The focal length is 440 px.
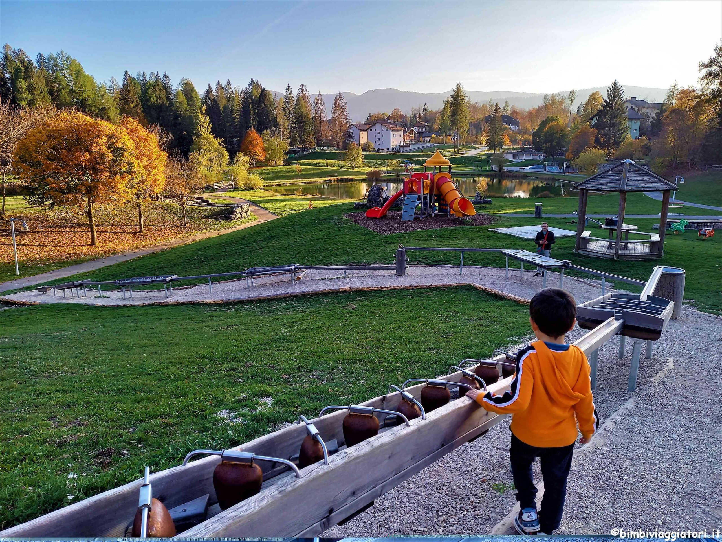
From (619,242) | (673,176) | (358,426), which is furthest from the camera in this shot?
(673,176)

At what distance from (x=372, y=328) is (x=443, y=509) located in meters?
5.28

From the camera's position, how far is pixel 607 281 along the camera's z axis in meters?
12.5

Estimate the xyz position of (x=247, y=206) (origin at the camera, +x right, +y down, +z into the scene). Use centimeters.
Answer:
(-1045, -593, 4022)

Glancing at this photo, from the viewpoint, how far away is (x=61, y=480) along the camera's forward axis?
3615 millimetres

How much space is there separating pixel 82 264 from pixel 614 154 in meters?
68.4

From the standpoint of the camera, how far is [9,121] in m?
30.7

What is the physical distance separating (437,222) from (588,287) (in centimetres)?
1121

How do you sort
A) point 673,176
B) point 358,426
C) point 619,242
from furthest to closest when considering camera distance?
point 673,176 > point 619,242 > point 358,426

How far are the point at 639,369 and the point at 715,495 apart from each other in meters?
3.23

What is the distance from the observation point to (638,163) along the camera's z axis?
60125 mm

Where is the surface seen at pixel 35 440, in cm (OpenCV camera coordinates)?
(-334, 174, 449)

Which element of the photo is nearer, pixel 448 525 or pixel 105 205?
pixel 448 525

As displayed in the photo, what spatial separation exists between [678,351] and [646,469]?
4394 millimetres

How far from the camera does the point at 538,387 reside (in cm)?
281

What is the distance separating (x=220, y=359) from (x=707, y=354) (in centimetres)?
799

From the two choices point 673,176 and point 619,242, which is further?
point 673,176

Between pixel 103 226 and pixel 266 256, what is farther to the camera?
pixel 103 226

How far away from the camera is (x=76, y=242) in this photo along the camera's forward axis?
28.8 m

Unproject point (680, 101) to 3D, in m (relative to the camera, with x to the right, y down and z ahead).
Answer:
(43.56, -23.10, 59.50)

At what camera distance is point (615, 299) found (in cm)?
674

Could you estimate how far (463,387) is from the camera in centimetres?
339

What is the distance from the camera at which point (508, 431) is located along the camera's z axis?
4.67m
